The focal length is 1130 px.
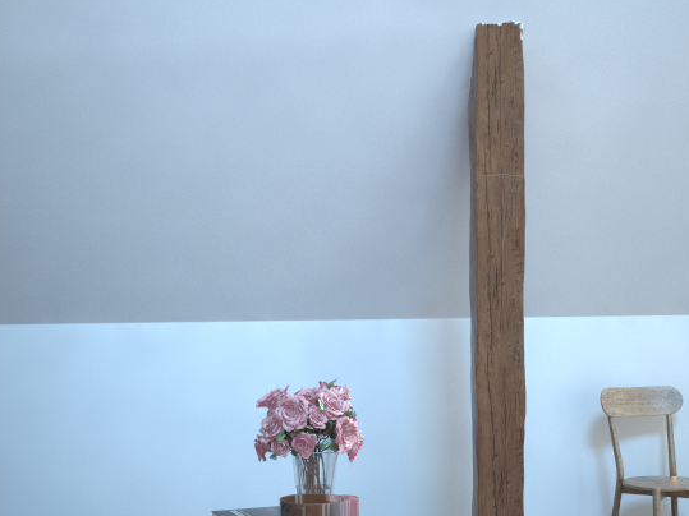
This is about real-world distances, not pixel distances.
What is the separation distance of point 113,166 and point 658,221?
1.90 m

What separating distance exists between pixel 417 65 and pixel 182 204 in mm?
960

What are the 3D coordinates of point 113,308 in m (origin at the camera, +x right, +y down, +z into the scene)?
(-0.86, 0.19, 4.21)

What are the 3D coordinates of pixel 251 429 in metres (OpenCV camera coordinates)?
(-0.35, 0.64, 4.24)

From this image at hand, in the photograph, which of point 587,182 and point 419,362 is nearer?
point 587,182

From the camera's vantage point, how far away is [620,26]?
3.54 meters

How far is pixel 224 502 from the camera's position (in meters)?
4.23

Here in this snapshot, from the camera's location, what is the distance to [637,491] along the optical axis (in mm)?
4041

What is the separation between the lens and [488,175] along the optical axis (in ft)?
11.7

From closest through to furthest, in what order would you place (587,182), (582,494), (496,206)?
(496,206) → (587,182) → (582,494)

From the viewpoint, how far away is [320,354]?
168 inches

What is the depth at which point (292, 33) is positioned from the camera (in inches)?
139

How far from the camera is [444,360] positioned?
426 centimetres

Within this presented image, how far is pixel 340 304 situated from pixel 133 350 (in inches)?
31.5

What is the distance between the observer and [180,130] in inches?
147

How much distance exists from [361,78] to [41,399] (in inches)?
68.4

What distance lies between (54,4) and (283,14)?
0.71 metres

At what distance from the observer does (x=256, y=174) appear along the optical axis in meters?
3.85

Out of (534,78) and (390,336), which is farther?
(390,336)

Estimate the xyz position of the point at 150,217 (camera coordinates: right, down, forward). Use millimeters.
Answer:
(-683, -142, 3955)

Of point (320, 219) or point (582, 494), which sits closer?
point (320, 219)

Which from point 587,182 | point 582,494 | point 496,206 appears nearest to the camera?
point 496,206

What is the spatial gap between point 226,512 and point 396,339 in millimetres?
1711
